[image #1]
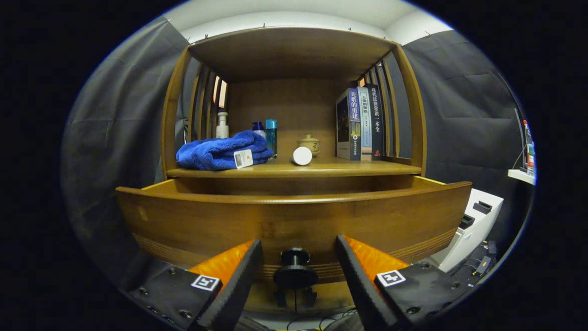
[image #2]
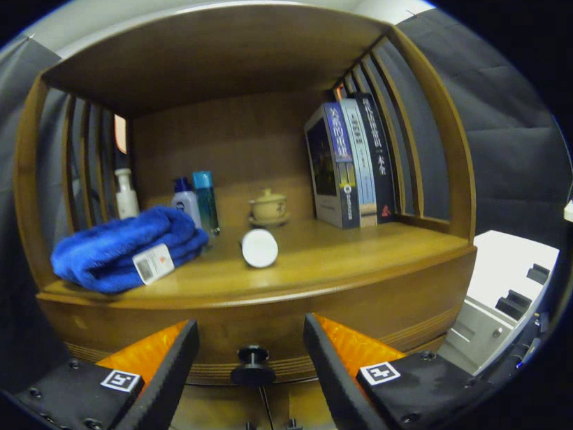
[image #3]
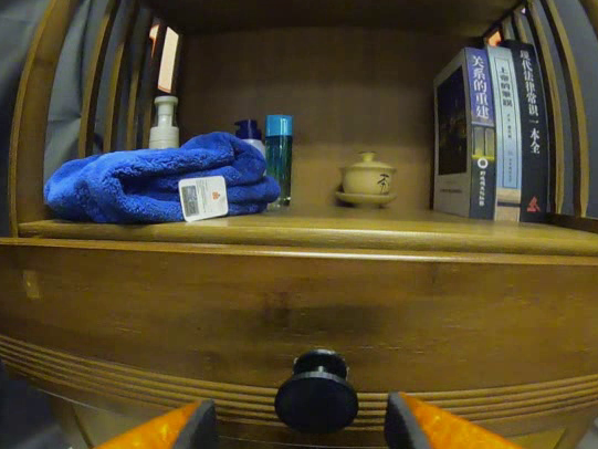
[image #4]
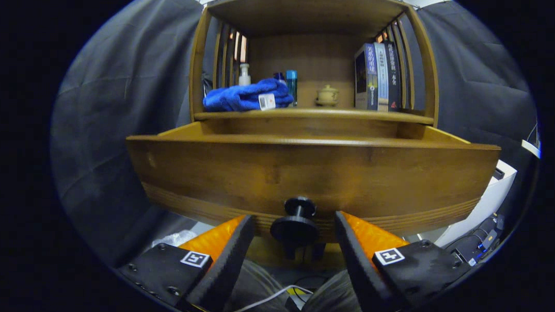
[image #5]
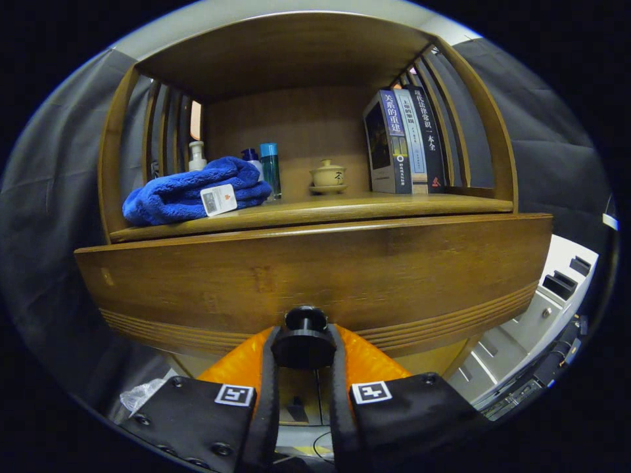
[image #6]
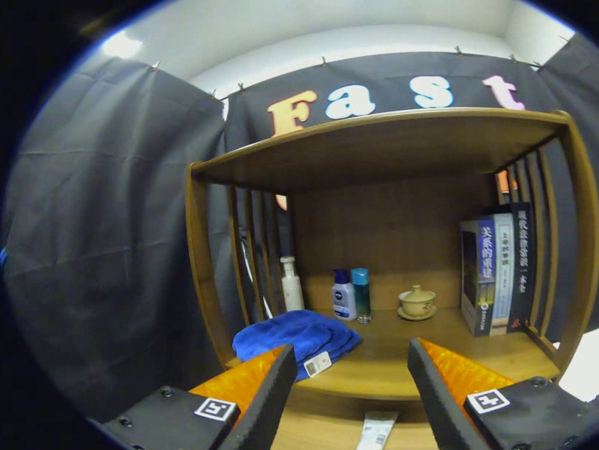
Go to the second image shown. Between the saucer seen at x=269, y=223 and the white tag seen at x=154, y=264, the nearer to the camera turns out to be the white tag.
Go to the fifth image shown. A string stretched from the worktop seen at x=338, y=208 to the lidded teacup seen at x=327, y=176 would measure two hundred ninety-nine millimetres.
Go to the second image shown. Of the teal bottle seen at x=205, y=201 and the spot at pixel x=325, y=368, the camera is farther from the teal bottle seen at x=205, y=201.
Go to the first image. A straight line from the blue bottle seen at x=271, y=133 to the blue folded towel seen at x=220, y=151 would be three hundred thirteen millimetres long.
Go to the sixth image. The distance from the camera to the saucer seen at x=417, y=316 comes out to four hundred seventy-four millimetres.
